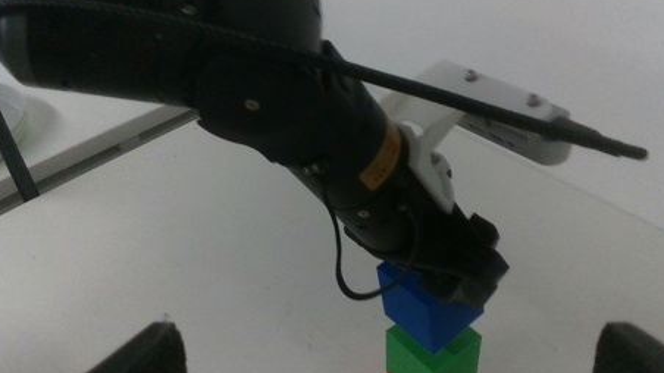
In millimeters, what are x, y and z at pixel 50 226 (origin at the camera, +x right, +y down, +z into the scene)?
(-313, 45, 746)

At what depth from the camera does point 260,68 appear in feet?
0.852

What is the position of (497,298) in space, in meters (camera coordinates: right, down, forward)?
(0.162, 0.110, 0.647)

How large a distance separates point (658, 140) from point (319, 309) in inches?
14.76

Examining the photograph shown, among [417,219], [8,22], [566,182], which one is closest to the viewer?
[8,22]

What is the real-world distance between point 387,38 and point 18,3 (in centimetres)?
66.4

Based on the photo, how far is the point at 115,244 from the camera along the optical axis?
2.368ft

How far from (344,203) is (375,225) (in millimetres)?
26

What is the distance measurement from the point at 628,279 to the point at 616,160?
0.418 ft

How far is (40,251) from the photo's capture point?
716mm

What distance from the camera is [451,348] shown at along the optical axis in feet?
1.513

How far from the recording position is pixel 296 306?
644 mm

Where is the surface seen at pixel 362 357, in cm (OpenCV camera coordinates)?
(2.7, 15.4, 59.5)

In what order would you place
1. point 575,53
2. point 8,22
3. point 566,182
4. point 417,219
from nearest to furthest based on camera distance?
point 8,22 → point 417,219 → point 575,53 → point 566,182

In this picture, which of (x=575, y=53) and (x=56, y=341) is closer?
(x=56, y=341)

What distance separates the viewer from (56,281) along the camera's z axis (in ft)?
2.239

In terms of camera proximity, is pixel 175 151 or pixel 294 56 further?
pixel 175 151

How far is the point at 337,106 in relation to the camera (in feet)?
0.915

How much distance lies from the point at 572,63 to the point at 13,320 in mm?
613

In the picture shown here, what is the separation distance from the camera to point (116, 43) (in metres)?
0.252

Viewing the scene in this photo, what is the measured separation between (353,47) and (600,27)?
362 mm

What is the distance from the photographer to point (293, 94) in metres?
0.266

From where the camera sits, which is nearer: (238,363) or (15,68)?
(15,68)
